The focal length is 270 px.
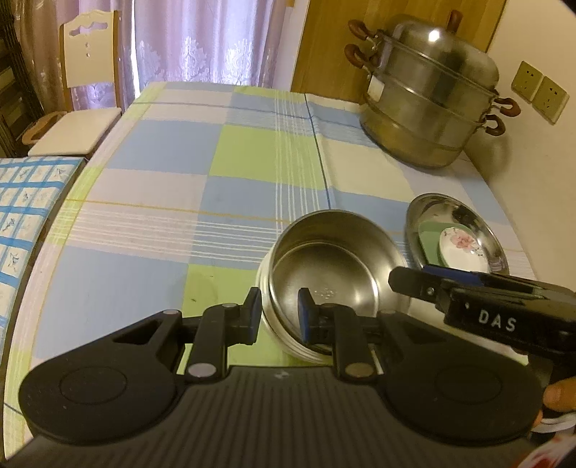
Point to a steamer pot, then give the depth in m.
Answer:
(432, 101), 0.379 m

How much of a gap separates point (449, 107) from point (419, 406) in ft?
1.627

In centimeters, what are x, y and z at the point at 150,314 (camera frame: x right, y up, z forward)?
(-13.5, -9.0, 24.4)

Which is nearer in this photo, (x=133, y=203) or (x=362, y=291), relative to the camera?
(x=362, y=291)

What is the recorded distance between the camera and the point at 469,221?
1.264 feet

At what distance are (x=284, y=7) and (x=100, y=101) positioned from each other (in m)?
1.267

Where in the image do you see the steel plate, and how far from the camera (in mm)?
(425,212), 377 mm

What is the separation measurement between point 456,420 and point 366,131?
0.596 m

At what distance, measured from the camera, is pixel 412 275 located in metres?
0.165

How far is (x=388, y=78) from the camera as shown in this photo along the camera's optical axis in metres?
0.409

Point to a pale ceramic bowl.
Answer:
(288,342)

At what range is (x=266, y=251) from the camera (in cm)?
32.1

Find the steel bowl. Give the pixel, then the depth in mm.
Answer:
(333, 277), 218 mm

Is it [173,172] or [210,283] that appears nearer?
[210,283]

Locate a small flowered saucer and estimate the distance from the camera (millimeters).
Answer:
(462, 250), 363 millimeters

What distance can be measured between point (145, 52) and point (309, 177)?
1.453 m

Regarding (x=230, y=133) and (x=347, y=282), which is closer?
(x=347, y=282)

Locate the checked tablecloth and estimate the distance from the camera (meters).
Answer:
(162, 187), 0.353 meters

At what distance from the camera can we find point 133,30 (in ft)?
3.356

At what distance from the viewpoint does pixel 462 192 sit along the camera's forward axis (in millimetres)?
485

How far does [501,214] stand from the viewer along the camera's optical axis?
46.9 centimetres

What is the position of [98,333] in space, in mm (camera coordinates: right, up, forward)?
(-188, -111, 214)

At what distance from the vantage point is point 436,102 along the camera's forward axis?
37.6 cm
